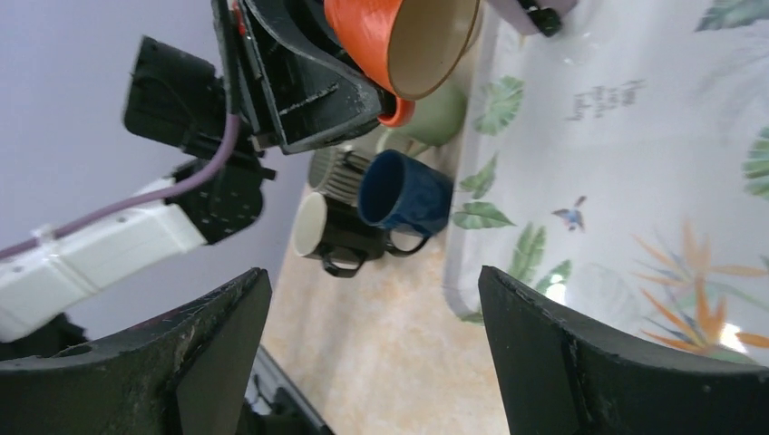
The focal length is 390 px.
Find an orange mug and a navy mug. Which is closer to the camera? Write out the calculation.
Orange mug: at (404, 36), depth ≈ 16.3 cm
Navy mug: at (407, 190), depth ≈ 41.3 cm
Depths: 16.3 < 41.3
Answer: orange mug
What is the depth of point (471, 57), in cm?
50.4
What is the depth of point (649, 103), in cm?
30.7
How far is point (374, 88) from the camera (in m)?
0.195
